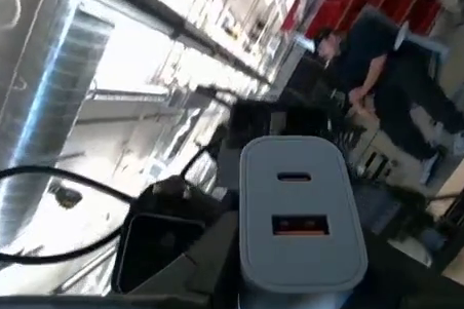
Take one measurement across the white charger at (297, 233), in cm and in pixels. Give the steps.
Real size ≈ 2.7 cm
Edges: (239, 233), (361, 233)
Size in the image = 361 - 239 = 122 px
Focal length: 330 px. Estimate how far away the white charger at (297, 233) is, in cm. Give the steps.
Depth = focal length · real size / size in the image = 330 · 2.7 / 122 = 7.3 cm
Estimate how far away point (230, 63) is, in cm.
404.6
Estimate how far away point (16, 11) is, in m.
2.135
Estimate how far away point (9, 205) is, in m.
2.654
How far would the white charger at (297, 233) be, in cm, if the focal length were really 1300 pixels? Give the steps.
Depth = focal length · real size / size in the image = 1300 · 2.7 / 122 = 28.8 cm
